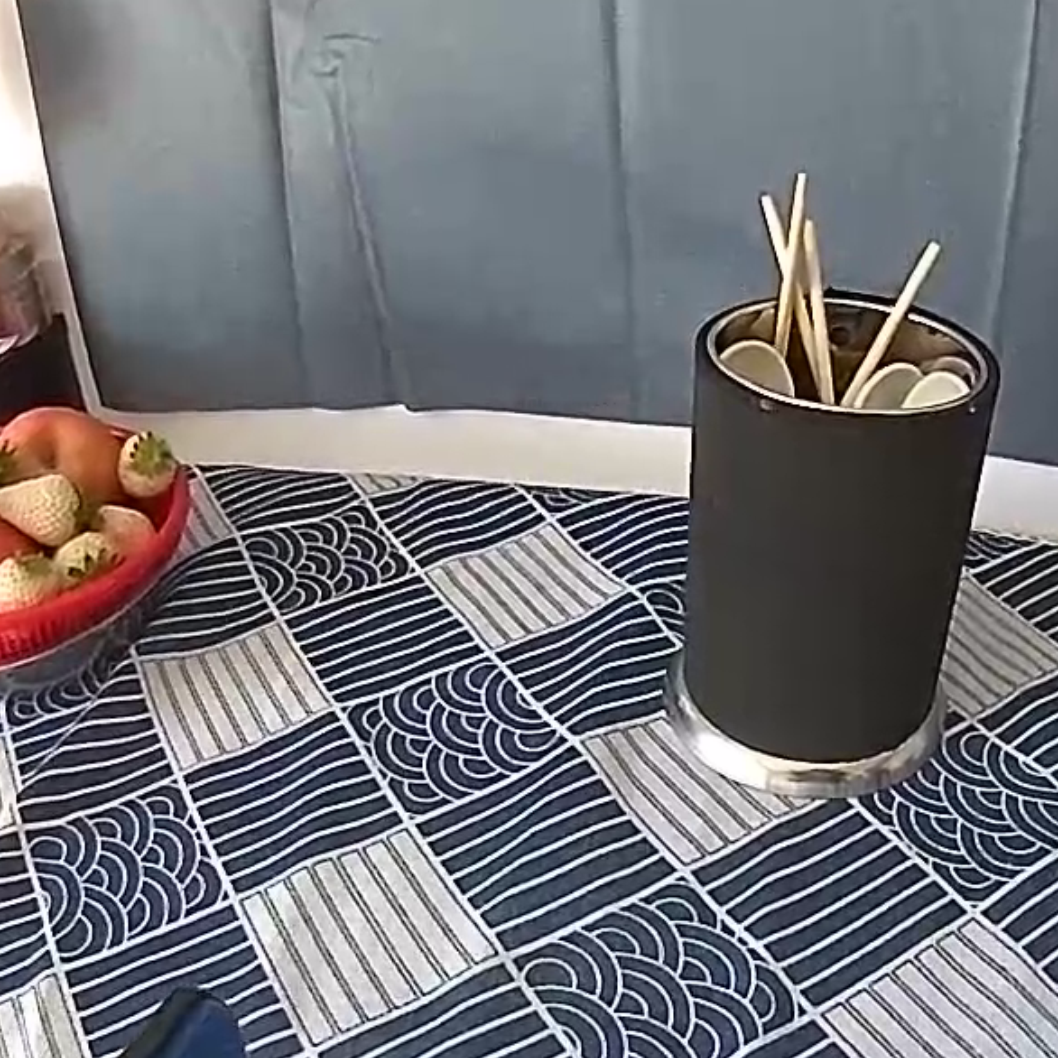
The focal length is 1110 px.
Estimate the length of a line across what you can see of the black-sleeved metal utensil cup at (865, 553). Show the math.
True size ≈ 9.8 cm
Opposite edges: (690, 540), (962, 561)
Size in the image = √((962 − 690)² + (561 − 540)²) = 273 px
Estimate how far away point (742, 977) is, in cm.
36.7
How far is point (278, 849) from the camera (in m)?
0.40
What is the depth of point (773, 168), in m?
0.53
